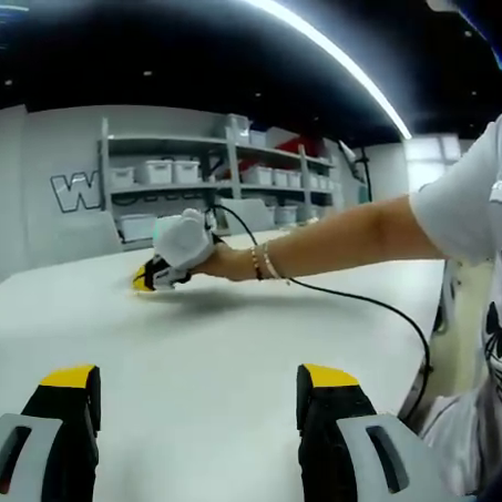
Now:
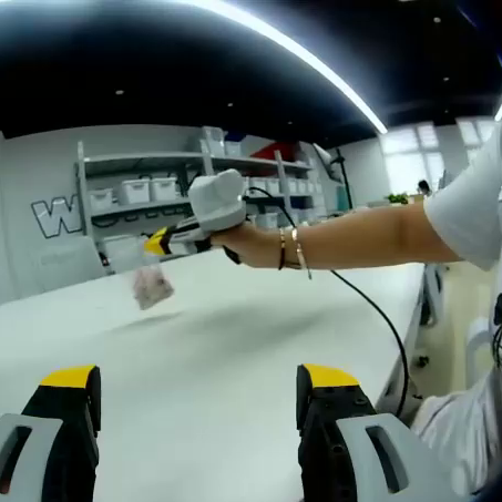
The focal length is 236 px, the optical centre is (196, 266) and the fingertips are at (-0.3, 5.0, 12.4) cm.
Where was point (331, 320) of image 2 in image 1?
[344, 313]
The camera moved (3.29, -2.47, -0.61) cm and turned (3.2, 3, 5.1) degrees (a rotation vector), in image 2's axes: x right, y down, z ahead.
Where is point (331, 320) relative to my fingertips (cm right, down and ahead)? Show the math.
Match in image 1: (344, 313)
Lens distortion: too large to triangulate
Estimated depth ≈ 28.0 cm
Right of the camera ≈ 18.7 cm
Down from the camera ≈ 7.5 cm
Offset = (right, down, depth) − fingertips = (18.7, 7.5, 28.0) − (-0.3, 5.0, 12.4) = (19.0, 2.5, 15.6) cm
Would closing now pinch that exact spot? no
